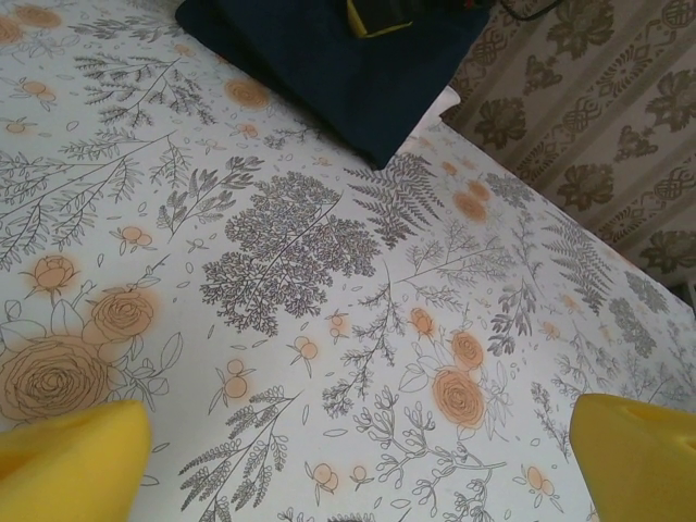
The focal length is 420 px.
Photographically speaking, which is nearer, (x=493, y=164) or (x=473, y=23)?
(x=473, y=23)

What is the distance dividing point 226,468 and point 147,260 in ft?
0.389

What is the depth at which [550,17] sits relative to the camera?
476mm

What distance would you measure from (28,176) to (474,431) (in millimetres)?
299

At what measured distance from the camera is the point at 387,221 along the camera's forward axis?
0.352m

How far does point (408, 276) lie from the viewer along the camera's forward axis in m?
0.322

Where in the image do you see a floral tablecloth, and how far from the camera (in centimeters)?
(326, 272), 28.8 centimeters

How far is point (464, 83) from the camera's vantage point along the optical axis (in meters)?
0.558

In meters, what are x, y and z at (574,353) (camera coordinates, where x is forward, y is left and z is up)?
(0.354, -0.188, -0.078)

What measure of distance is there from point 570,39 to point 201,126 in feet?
1.397

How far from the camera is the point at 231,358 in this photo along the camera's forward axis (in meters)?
0.221

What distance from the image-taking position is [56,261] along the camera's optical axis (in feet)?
0.693

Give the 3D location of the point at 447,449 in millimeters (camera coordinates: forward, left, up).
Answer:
(244, -55, -109)

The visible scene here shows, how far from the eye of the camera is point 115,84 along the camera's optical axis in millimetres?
310

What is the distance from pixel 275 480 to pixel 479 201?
1.120 feet

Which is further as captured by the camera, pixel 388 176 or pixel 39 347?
pixel 388 176

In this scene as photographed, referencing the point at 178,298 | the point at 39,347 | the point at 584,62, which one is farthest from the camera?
the point at 584,62

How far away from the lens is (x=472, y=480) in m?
0.239
